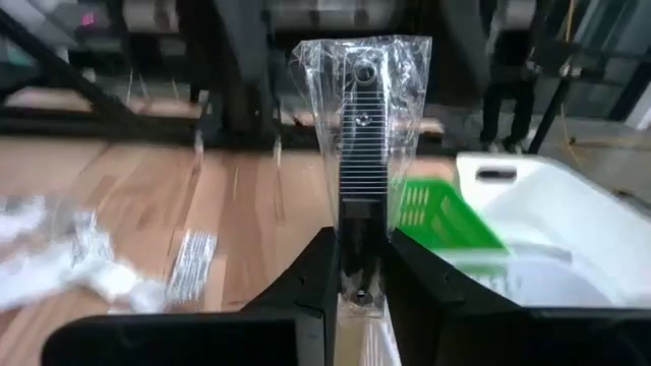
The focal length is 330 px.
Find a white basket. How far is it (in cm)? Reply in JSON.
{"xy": [545, 208], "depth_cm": 39.2}
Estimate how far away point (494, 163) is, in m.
0.382
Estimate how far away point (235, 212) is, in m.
0.357
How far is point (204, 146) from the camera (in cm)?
46.7
